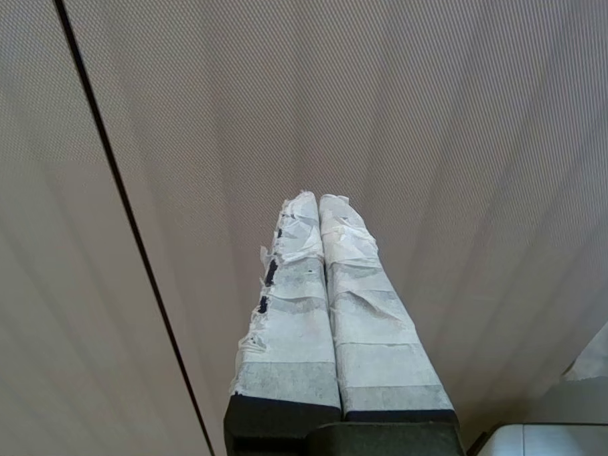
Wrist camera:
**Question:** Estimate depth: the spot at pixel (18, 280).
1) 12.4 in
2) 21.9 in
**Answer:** 1

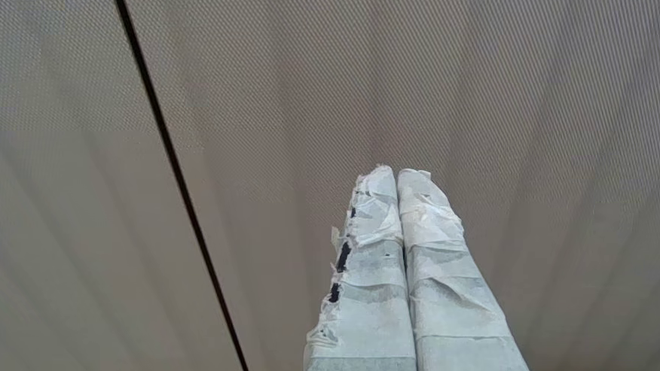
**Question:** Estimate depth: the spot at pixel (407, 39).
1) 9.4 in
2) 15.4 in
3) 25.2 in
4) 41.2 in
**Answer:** 1

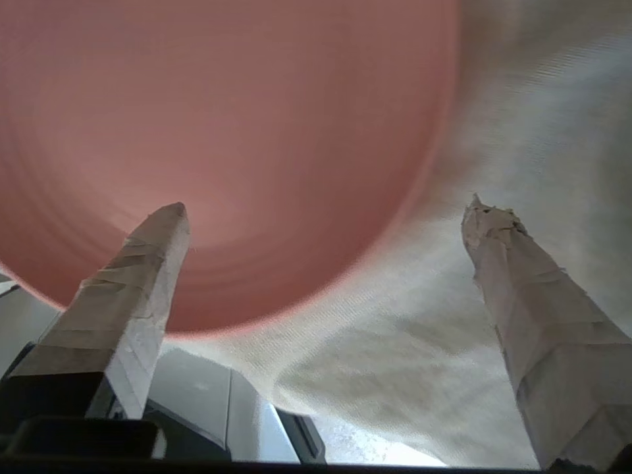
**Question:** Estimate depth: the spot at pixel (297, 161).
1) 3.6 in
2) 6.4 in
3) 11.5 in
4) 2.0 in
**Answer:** 2

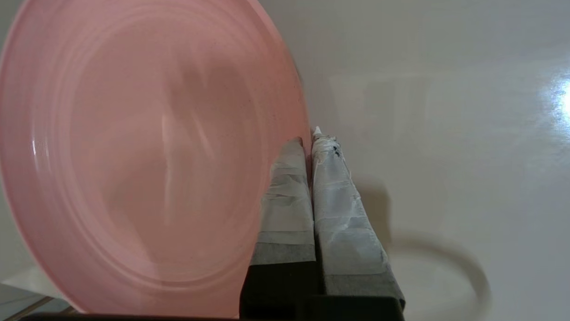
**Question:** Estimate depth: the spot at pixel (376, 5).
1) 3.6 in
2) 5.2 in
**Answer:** 2

